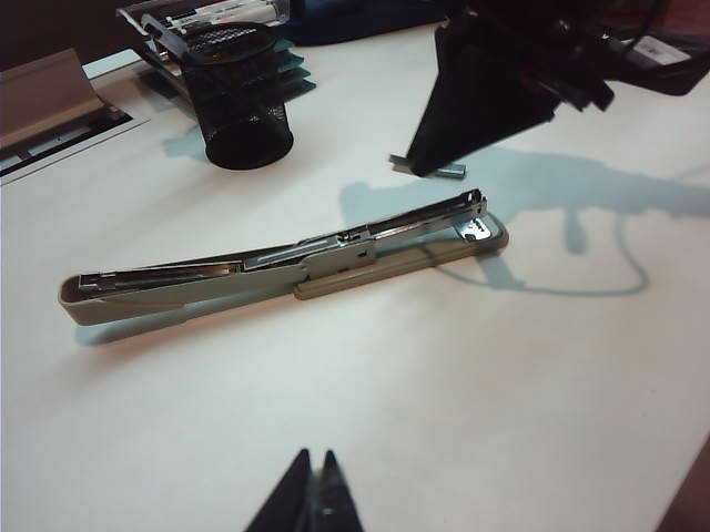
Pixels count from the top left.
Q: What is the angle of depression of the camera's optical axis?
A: 45°.
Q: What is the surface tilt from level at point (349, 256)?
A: 88°.
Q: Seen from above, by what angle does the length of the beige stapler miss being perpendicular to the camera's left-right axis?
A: 79°.
